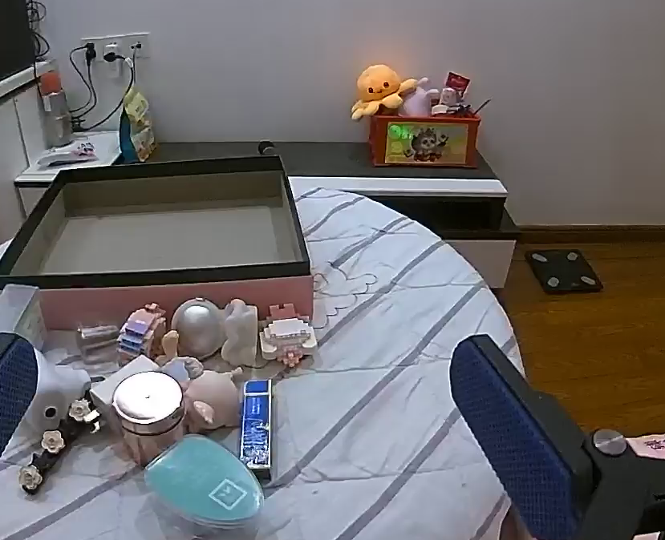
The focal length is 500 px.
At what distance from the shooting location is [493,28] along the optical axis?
1443 mm

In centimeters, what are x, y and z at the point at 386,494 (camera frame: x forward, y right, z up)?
(29.0, 3.8, -14.2)

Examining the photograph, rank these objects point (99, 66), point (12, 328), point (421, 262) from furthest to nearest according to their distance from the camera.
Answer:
1. point (99, 66)
2. point (421, 262)
3. point (12, 328)

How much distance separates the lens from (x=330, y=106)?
1578 mm

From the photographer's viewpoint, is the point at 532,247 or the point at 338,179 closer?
the point at 338,179

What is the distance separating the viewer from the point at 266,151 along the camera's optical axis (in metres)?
1.499

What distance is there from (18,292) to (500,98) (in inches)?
63.46

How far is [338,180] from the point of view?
4.544ft

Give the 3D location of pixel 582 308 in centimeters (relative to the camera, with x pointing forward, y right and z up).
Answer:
(155.4, 86.7, -15.5)

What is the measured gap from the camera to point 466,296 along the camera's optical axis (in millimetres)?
459

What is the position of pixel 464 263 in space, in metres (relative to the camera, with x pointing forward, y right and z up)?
(0.517, 0.141, 0.004)

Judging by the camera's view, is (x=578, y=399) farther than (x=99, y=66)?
No

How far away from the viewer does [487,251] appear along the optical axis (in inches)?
57.11

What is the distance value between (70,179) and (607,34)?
1.766m

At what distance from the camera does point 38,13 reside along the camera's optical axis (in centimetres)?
131.4

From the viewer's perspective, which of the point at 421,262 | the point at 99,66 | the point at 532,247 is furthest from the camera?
the point at 532,247

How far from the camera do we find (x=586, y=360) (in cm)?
135.3

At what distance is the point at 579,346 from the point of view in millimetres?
1402

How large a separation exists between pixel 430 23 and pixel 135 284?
4.607 feet

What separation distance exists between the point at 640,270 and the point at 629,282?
133 mm

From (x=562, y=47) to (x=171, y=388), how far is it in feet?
5.613

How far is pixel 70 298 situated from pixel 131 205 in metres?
0.226

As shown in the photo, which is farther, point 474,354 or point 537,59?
point 537,59
